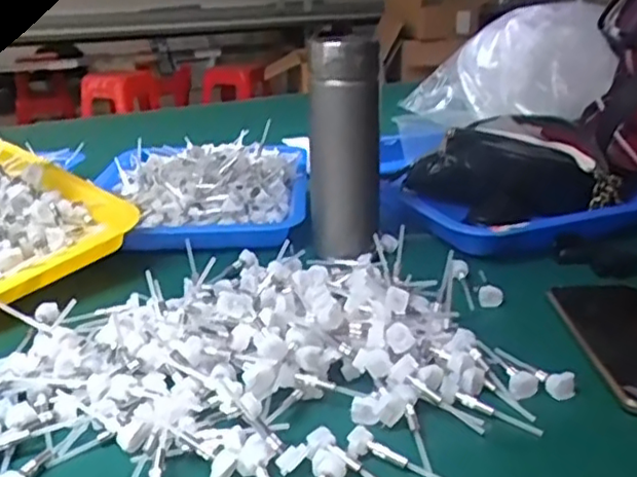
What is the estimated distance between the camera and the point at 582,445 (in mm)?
390

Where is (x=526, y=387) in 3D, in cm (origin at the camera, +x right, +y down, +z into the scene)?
(13.8, 9.8, 43.6)

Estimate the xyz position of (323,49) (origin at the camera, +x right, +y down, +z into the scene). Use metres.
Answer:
(0.004, -0.164, 0.573)

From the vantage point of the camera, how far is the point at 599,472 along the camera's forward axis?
0.372 metres

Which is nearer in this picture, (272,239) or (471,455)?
(471,455)

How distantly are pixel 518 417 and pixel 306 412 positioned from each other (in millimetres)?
135

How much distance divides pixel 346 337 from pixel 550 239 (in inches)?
10.53

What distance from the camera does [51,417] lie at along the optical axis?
414 millimetres

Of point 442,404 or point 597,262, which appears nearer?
point 442,404

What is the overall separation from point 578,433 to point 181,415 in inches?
9.52

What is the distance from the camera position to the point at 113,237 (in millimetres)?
607

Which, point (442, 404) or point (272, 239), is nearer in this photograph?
point (442, 404)

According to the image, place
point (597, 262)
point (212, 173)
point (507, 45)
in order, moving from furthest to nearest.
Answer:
1. point (507, 45)
2. point (212, 173)
3. point (597, 262)

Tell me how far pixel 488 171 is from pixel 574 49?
9.60 inches

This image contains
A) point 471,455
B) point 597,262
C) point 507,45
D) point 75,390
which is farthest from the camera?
point 507,45

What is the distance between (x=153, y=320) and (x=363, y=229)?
9.04 inches

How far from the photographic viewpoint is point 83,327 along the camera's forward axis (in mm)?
519

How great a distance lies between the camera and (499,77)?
90.5 cm

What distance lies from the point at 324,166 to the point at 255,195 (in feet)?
0.463

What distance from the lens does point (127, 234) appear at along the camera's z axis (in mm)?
636

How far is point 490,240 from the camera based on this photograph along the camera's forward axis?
60.7cm

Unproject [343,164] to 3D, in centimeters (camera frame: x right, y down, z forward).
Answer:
(2.3, -6.8, 61.3)

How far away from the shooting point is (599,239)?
614 millimetres
